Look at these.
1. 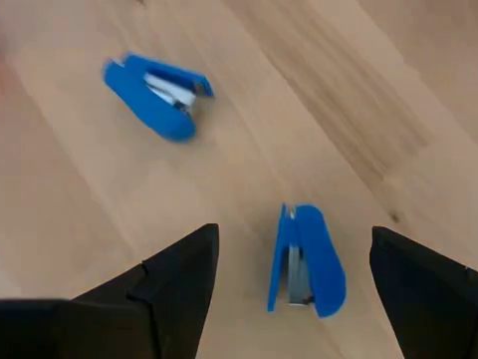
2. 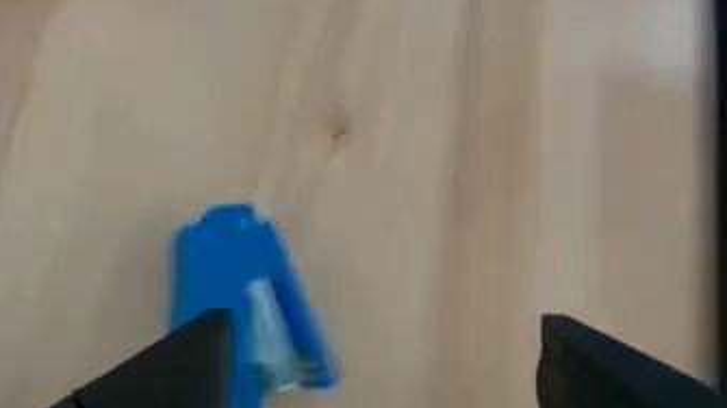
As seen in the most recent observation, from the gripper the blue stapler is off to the left.
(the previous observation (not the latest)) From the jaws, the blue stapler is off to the left as seen in the photo.
